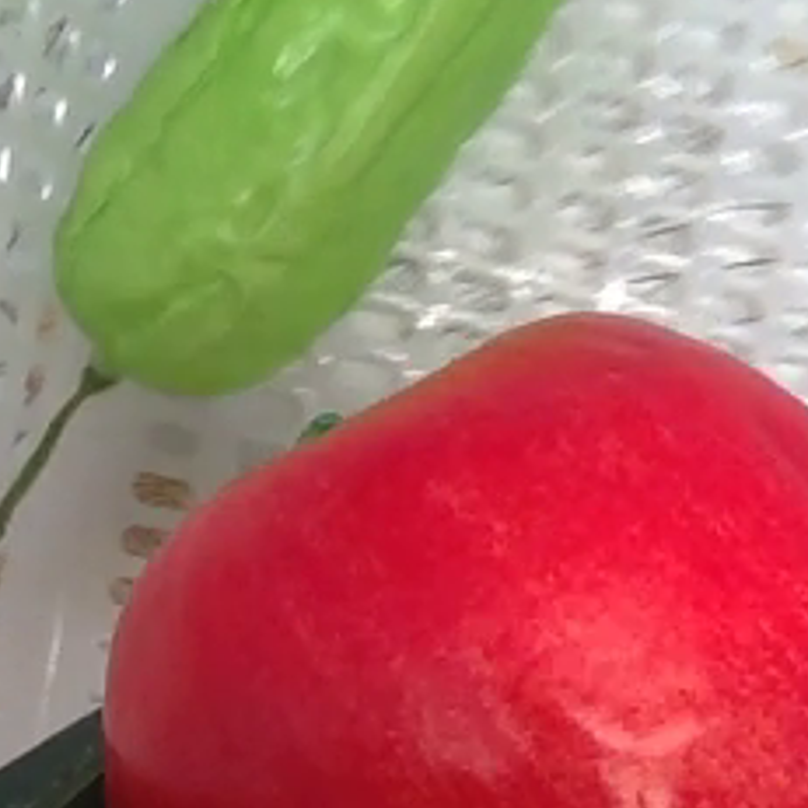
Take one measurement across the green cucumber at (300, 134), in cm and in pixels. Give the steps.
Actual size ≈ 4.3 cm
Edge pixels: (171, 43), (414, 214)
Size in pixels = √((414 − 171)² + (214 − 43)²) = 297 px
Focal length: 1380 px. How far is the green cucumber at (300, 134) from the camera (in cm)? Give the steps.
Distance from the camera = focal length × actual size / size in pixels = 1380 × 4.3 / 297 = 20.0 cm
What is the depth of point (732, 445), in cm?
10.5
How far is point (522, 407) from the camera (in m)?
0.104
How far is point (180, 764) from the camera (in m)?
0.100
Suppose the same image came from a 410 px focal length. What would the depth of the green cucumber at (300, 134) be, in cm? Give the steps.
Distance from the camera = focal length × actual size / size in pixels = 410 × 4.3 / 297 = 5.9 cm
